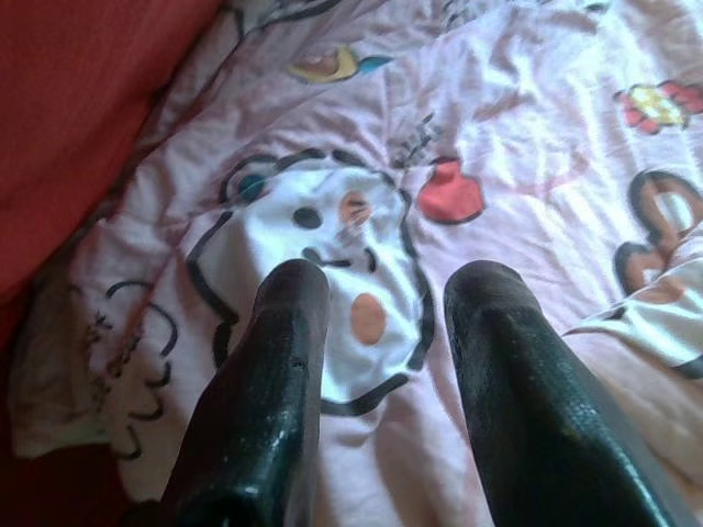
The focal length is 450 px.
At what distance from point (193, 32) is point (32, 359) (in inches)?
12.40

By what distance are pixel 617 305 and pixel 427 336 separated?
130 millimetres

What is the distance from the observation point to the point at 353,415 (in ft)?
0.892

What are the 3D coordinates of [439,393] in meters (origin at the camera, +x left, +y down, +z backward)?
(-0.057, 0.085, -0.288)

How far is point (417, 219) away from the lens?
0.347 metres

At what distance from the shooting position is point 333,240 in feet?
1.024

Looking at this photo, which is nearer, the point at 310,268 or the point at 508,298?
the point at 508,298

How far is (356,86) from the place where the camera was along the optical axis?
0.384 meters

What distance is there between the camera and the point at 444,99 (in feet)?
1.290

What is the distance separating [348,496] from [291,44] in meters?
0.408

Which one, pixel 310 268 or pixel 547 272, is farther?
pixel 547 272

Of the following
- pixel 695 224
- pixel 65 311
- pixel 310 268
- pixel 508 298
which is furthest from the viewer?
pixel 695 224

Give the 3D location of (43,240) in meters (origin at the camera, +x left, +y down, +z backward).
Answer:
(0.210, -0.015, -0.300)

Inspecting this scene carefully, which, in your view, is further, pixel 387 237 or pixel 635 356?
pixel 387 237

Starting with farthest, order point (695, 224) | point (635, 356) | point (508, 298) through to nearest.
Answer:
point (695, 224) > point (635, 356) > point (508, 298)

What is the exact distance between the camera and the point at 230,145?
367 mm

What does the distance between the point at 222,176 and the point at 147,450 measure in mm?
204

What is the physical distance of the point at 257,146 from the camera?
13.90 inches

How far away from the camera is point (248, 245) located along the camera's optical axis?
0.944 feet

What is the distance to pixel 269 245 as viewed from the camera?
29.3cm

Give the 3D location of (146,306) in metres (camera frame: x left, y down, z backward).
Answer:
(0.139, 0.029, -0.300)

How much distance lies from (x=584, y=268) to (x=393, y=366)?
0.603ft

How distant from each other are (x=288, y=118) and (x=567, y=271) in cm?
25.7
